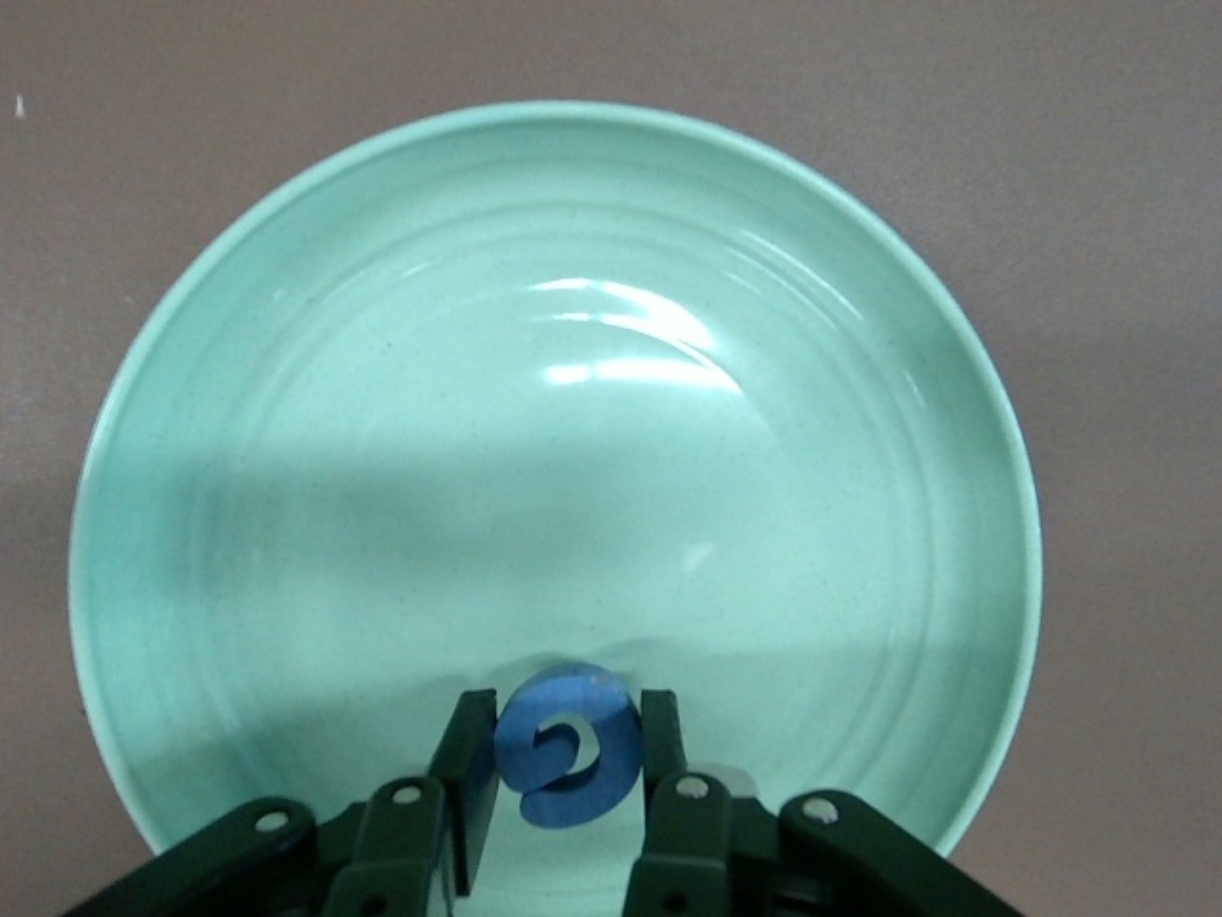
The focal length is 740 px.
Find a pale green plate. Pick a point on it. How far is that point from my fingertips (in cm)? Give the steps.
Where the fingertips would meet: pixel (566, 730), depth ≈ 16.4 cm
Pale green plate: pixel (545, 383), depth ≈ 16.7 cm
Ahead = object depth - fingertip depth = 16.7 - 16.4 = 0.3 cm
Right of the fingertips ≈ -0.5 cm
Down from the fingertips ≈ -7.7 cm
Straight-line distance = √(ahead² + right² + down²) = √(0.3² + (-0.5)² + (-7.7)²) = 7.7 cm
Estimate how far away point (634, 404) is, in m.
0.168
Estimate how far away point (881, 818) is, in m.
0.107
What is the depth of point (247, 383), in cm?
15.6
